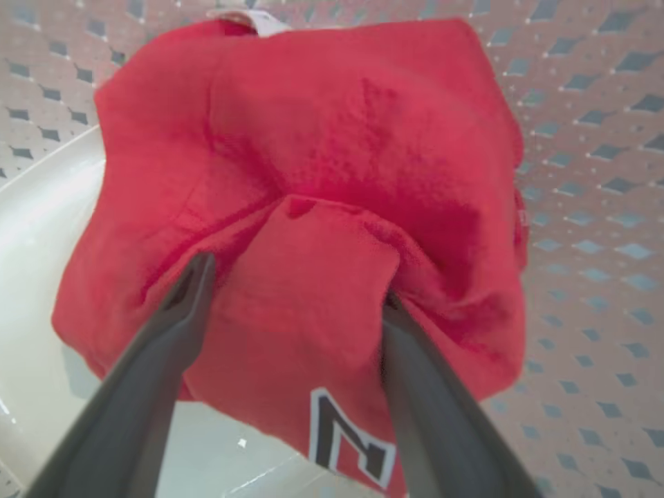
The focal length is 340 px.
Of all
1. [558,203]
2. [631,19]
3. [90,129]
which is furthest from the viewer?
[558,203]

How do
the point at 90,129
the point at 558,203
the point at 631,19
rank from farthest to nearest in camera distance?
the point at 558,203 → the point at 90,129 → the point at 631,19

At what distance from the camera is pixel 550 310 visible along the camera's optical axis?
6.33 inches

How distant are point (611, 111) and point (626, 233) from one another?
0.147 ft

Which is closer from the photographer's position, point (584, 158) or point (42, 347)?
point (584, 158)

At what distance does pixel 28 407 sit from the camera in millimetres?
139

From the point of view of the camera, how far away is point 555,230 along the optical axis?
0.151m

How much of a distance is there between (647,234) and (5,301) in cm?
25.6

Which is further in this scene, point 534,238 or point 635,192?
point 534,238

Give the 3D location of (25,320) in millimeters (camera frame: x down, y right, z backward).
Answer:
(34, -143, -140)

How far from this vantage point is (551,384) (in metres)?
0.151

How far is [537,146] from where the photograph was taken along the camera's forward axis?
135 millimetres

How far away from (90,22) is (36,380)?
0.160m

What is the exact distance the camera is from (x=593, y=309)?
14.5cm

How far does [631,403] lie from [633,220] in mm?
64

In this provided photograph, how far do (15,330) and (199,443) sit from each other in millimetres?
102

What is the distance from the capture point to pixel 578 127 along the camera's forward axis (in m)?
0.119

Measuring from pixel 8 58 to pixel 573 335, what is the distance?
0.701 ft

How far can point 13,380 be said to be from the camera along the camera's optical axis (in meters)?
0.137

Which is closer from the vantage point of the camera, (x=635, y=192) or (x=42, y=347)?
(x=635, y=192)

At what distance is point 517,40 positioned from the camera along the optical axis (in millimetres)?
113

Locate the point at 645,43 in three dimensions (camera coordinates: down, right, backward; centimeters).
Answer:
(-5.4, 8.2, -9.1)

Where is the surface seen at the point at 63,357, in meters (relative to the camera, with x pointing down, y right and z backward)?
(0.053, -0.129, -0.148)
